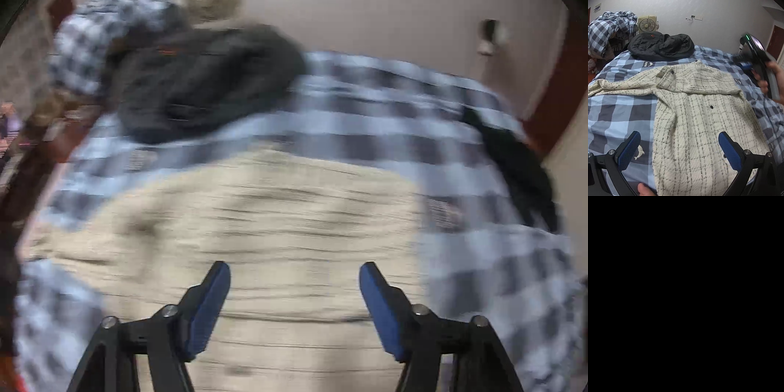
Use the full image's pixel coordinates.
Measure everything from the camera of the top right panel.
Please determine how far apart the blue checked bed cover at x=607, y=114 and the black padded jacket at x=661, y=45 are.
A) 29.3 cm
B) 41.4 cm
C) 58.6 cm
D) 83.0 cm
C
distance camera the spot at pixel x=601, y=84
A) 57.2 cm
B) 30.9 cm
B
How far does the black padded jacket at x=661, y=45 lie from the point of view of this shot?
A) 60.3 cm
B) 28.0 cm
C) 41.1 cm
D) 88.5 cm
A
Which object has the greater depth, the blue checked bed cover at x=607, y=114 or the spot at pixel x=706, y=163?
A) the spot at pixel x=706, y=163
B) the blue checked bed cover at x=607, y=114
B
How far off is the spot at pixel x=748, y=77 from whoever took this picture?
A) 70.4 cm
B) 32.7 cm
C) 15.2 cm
A
